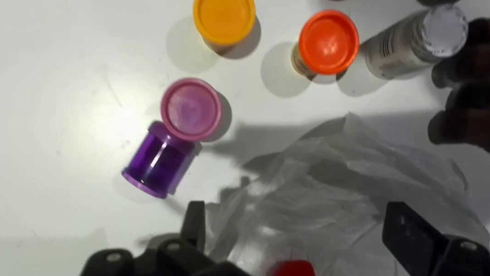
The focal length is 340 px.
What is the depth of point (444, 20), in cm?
26.2
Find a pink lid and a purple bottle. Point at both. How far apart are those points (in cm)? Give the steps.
Pink lid: pixel (191, 103), depth ≈ 27.7 cm
Purple bottle: pixel (155, 170), depth ≈ 29.4 cm
Offset across the image ≈ 6.5 cm
Depth offset = 29.4 - 27.7 = 1.7 cm
Straight-line distance = √(offset across the image² + depth offset²) = √(6.5² + 1.7²) = 6.7 cm
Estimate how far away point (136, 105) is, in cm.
32.6
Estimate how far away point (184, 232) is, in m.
0.128
